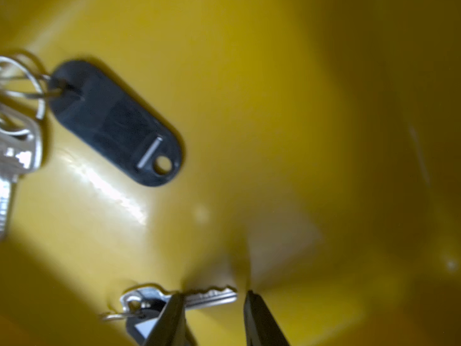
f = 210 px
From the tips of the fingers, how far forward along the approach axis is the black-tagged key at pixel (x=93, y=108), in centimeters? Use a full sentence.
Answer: Only counting the approach direction, the black-tagged key at pixel (x=93, y=108) is forward of the fingertip plane by 1.2 cm.
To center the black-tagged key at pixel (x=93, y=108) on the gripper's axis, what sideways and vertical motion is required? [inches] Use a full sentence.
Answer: In gripper coordinates, pointing the fingers straight at the black-tagged key at pixel (x=93, y=108) calls for a shift of 1.6 in left and 3.0 in up.
